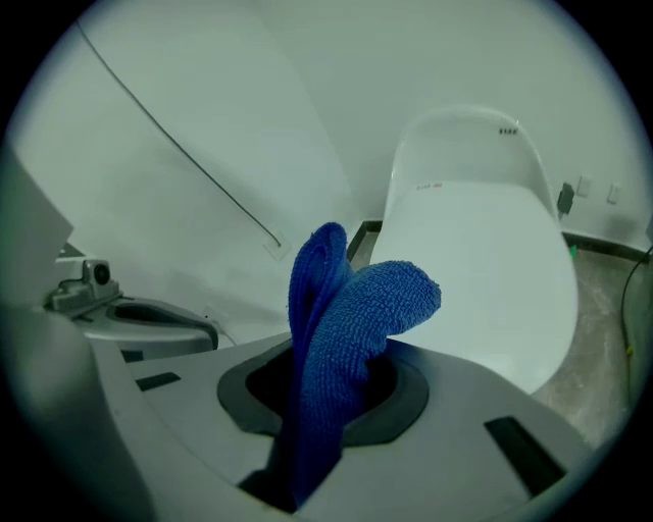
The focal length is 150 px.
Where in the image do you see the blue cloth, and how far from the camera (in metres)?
[342, 326], 0.063 metres

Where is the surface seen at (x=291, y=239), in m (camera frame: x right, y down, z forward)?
(-0.140, -0.078, 0.594)

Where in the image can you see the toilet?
[480, 255]

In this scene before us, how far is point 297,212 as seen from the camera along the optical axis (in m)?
0.607

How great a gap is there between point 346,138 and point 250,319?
92.5 cm

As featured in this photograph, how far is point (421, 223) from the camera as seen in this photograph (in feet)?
0.922

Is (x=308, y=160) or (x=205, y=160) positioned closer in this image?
(x=205, y=160)

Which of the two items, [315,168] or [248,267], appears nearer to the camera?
[248,267]

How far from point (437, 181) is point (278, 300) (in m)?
0.636

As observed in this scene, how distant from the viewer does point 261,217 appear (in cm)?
49.1

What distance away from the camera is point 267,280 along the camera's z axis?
526mm

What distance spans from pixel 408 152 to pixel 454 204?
18.7 centimetres

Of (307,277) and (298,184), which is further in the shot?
(298,184)

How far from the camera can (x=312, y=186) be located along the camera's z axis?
657 millimetres

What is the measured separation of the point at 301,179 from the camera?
0.607 meters

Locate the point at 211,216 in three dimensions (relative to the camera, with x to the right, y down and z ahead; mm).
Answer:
(-325, -119, 368)

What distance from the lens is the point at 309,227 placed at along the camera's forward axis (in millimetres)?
667

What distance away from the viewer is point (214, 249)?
38.4 cm

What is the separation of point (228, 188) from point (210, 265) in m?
0.234
